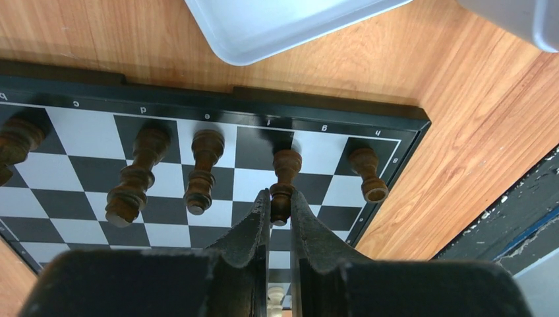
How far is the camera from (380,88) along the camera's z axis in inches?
6.39

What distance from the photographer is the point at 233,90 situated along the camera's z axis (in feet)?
0.50

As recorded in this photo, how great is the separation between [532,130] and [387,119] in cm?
11.5

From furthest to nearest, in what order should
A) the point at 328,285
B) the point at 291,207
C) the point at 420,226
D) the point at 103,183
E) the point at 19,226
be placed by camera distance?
1. the point at 420,226
2. the point at 19,226
3. the point at 103,183
4. the point at 291,207
5. the point at 328,285

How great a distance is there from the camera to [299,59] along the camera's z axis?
148mm

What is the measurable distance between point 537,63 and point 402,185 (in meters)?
0.11

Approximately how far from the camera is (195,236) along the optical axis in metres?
0.22

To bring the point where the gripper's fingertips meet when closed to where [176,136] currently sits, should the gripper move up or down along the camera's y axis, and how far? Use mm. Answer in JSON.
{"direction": "up", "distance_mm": 31}

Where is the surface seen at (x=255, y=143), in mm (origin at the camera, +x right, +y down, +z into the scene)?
(-17, -10, 163)

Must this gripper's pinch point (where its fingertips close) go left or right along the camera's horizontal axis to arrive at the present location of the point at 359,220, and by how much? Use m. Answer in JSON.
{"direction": "right", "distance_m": 0.060}

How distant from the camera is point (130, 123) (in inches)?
5.85

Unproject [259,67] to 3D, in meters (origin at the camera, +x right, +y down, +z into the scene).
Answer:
(-0.013, -0.049, 0.150)

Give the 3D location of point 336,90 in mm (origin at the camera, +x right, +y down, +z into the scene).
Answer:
(29, -40, 162)

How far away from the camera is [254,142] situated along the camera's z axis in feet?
0.53

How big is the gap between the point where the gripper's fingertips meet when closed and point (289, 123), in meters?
0.04

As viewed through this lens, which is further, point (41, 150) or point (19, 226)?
point (19, 226)

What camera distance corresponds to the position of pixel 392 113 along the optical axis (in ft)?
0.53

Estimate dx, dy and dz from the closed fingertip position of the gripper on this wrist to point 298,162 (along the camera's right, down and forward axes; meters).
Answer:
(0.010, -0.017, 0.014)

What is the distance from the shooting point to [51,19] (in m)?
0.13

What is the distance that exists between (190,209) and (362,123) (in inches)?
3.95

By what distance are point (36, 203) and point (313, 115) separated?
0.19 m

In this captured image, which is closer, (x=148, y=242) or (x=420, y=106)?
(x=420, y=106)

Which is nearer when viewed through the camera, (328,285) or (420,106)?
(328,285)

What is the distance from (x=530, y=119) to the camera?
0.605ft

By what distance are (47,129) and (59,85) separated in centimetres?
3.0

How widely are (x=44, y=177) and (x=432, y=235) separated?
0.32 metres

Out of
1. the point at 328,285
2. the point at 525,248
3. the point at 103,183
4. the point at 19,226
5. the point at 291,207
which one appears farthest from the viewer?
the point at 525,248
